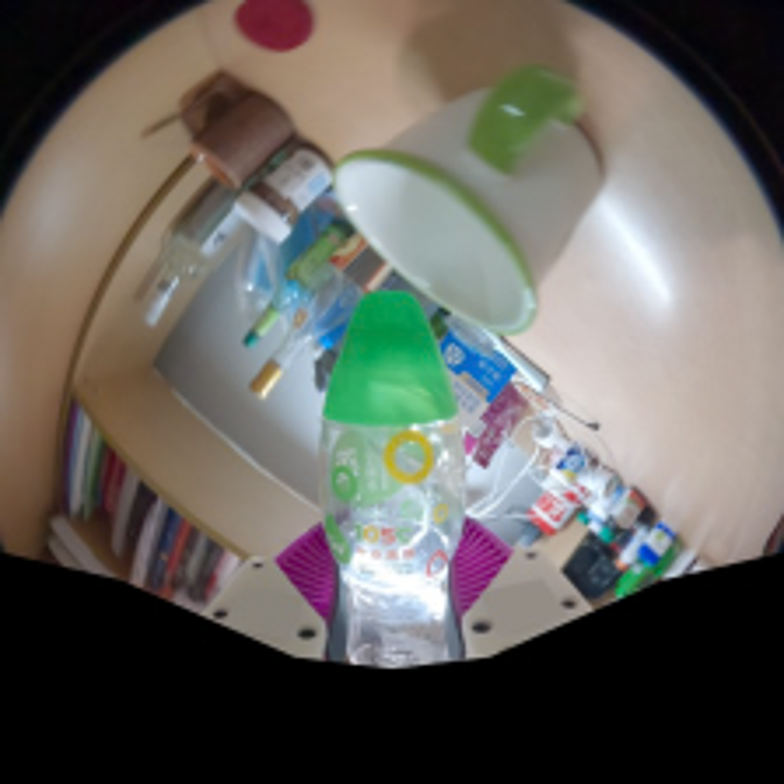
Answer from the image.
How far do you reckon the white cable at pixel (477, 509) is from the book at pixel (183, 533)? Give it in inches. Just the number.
27.6
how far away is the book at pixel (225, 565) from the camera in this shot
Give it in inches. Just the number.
14.8
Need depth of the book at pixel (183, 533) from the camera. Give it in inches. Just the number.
13.1
